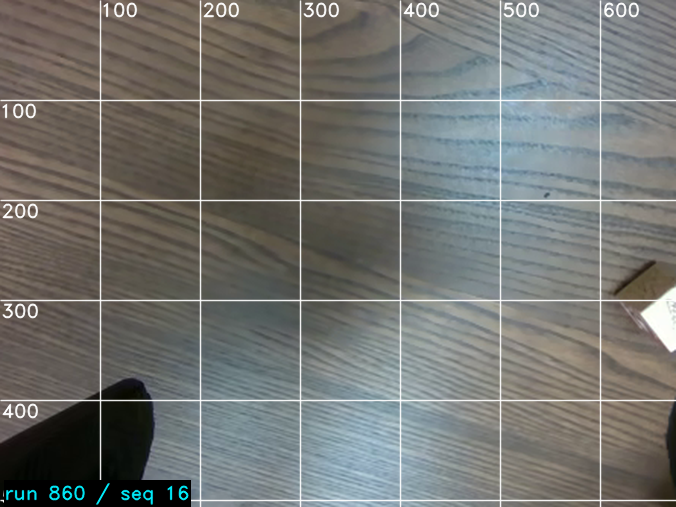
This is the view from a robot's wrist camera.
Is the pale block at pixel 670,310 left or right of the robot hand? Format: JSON {"result": "right"}
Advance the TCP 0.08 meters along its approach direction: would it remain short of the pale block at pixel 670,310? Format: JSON {"result": true}
